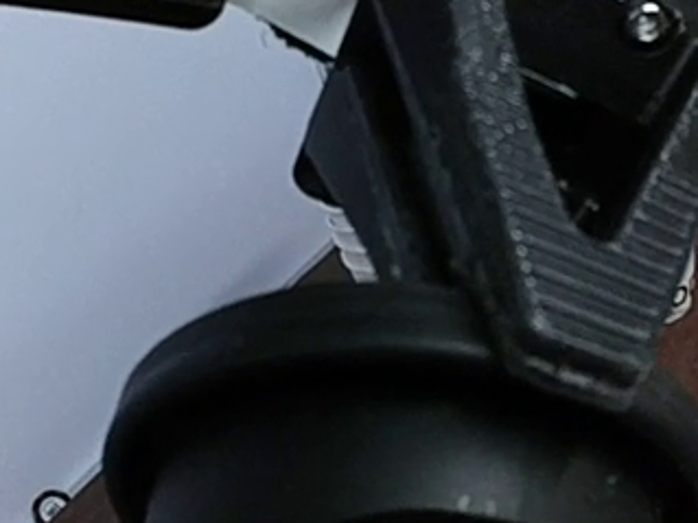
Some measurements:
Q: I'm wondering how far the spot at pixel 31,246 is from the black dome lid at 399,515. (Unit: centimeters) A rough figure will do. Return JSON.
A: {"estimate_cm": 61}
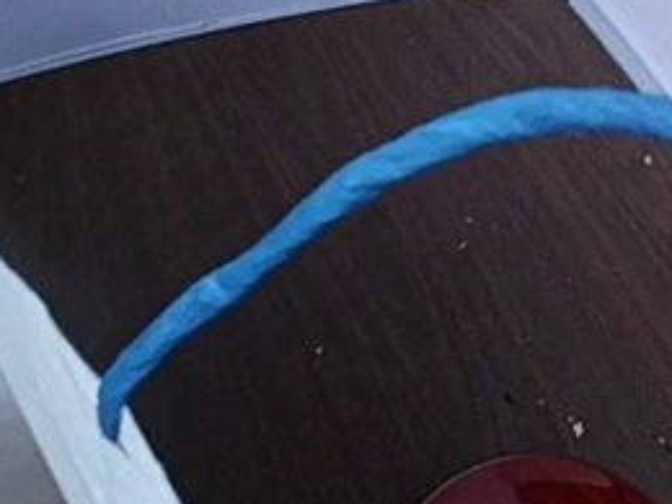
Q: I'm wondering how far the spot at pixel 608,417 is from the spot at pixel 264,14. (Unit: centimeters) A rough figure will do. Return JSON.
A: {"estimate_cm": 42}
